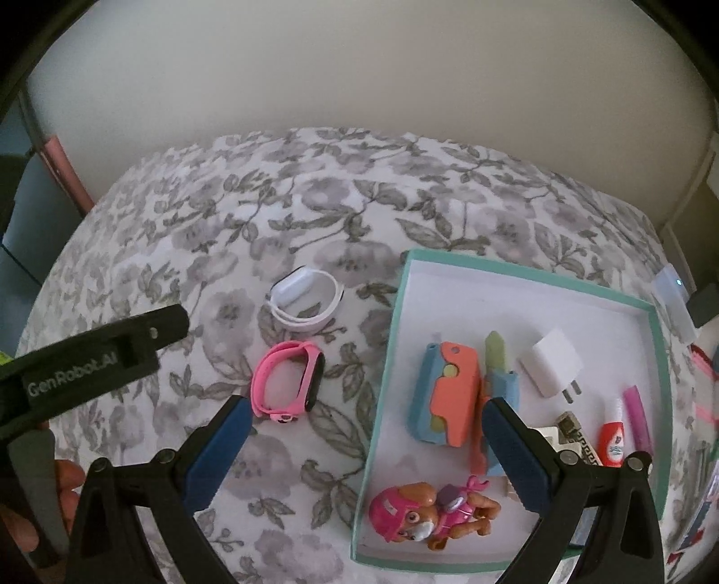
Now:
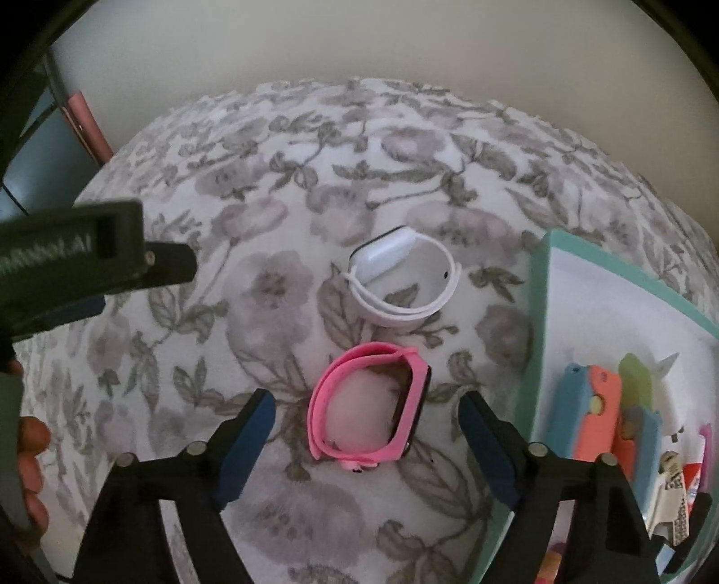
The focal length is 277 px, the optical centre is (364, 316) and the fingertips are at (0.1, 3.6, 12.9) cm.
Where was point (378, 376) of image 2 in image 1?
[293, 363]
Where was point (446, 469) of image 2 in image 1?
[342, 421]
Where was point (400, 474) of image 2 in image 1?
[311, 425]
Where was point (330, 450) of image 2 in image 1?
[265, 410]
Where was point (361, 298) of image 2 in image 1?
[278, 316]
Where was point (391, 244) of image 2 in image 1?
[295, 280]
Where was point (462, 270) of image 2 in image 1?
[348, 289]
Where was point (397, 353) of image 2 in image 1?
[300, 346]
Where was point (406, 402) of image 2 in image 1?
[305, 375]
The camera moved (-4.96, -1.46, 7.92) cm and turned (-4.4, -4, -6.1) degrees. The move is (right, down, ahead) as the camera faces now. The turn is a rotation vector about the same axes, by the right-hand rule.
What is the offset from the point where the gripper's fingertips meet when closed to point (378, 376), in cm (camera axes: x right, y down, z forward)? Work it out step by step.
In image 1: (293, 363)
Lens distortion: small
Without the rotation = (293, 363) rotated by (4.4, 4, 6.1) degrees = (310, 334)
Parallax in x = 310 - 378 = -68 px
Pixels from centre = 310 - 364 = -54 px
Depth = (focal length * move right - pixels from centre * move ahead) / parallax = (277 * (-4.96) - (-54) * 7.92) / (-68) = (-1373.92 - (-427.68)) / (-68) = -946.24 / (-68) = 13.9 cm
Right of the camera = (x - centre x) * depth / focal length = (378 - 364) * 13.9 / 277 = 0.7 cm
Down from the camera = (y - centre y) * depth / focal length = (376 - 316) * 13.9 / 277 = 3.0 cm
From the fingertips = (right, down, depth) - fingertips = (0.7, 3.0, 13.9) - (0.1, 3.6, 12.9) = (0.6, -0.6, 1.0) cm
Would the fingertips close on that exact spot? maybe
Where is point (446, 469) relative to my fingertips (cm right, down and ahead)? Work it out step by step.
In image 1: (342, 421)
Lens distortion: too large to triangulate
Estimated depth: about 11.5 cm
Right of the camera: about 4.0 cm
Down from the camera: about 7.4 cm
From the fingertips = (right, down, depth) - fingertips = (4.0, 7.4, 11.5) - (0.1, 3.6, 12.9) = (3.9, 3.8, -1.4) cm
Would the fingertips close on that exact spot? no
